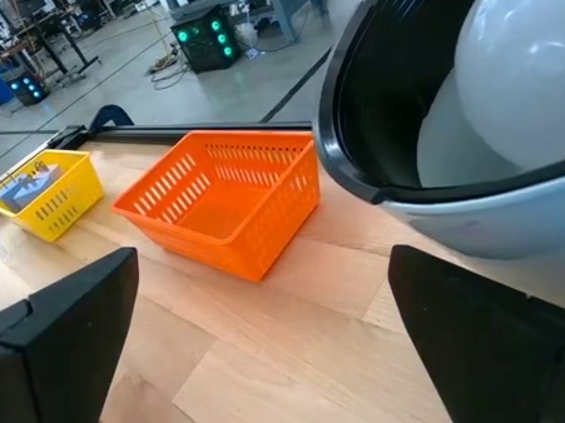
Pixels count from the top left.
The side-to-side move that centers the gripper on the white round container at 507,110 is 2.2 inches right.
